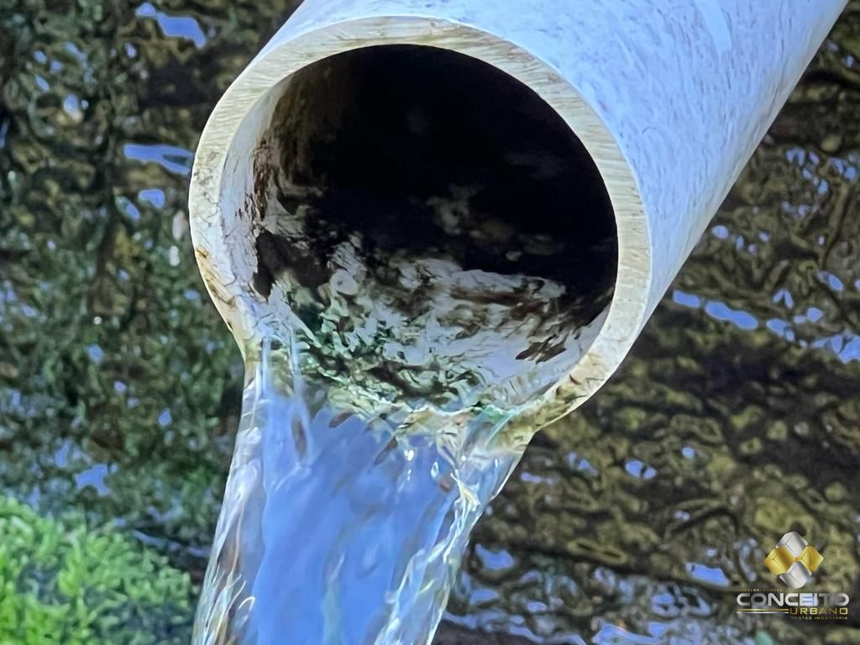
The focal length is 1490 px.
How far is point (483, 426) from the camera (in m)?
0.411
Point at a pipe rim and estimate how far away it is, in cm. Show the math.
Pixel: (478, 49)
Edge pixels: (220, 102), (650, 256)
Span in pixels = sqrt((650 - 220)^2 + (256 - 102)^2) = 457 px
True span: about 10.8 cm
Depth = focal length * true span / span in pixels = 1490 * 10.8 / 457 = 35.2 cm
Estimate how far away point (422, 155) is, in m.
0.464
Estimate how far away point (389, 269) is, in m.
0.432
